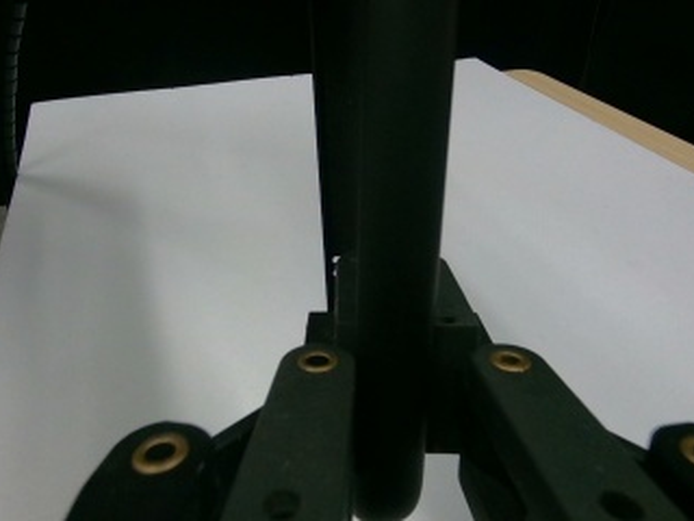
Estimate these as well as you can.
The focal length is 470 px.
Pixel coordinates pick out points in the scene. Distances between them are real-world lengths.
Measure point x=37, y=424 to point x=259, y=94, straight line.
Approx. 14.5 inches.
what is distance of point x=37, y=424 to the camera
Approx. 7.6 inches.
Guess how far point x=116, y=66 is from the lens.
Approx. 41.6 inches.
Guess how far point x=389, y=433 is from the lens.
Approx. 3.1 inches.
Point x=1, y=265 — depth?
Approx. 10.6 inches.
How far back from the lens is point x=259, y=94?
Approx. 18.7 inches.
